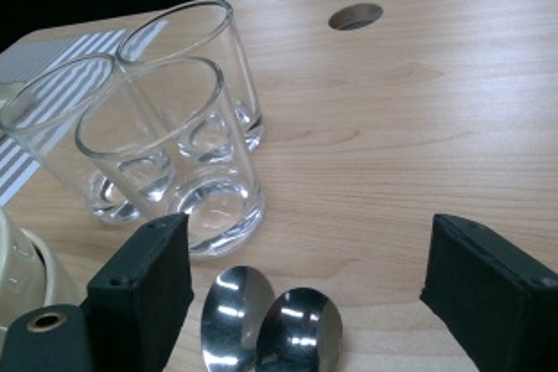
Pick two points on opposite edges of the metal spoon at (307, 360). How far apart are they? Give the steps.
True size ≈ 3.2 cm
Endpoints: (258, 357), (335, 363)
Apparent size = √((335 − 258)² + (363 − 357)²) = 77 px
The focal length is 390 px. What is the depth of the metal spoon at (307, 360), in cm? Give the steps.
Distance from the camera = focal length × true size ÷ apparent size = 390 × 3.2 ÷ 77 = 16.2 cm
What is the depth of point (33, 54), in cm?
54.3
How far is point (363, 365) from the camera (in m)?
0.16
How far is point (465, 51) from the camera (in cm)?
27.7
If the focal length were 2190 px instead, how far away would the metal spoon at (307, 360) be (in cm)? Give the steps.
Distance from the camera = focal length × true size ÷ apparent size = 2190 × 3.2 ÷ 77 = 91.0 cm
